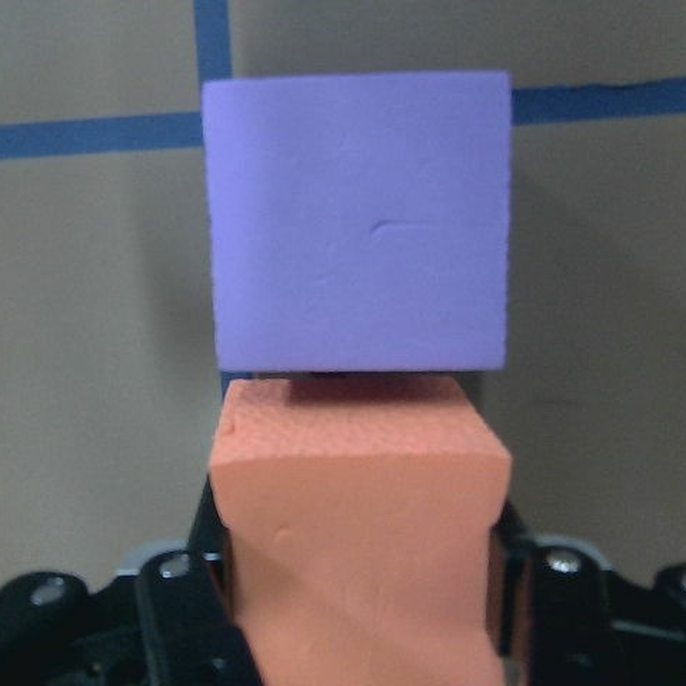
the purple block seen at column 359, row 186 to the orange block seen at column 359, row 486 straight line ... 2.3 in.
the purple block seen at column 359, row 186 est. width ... 2.3 in.
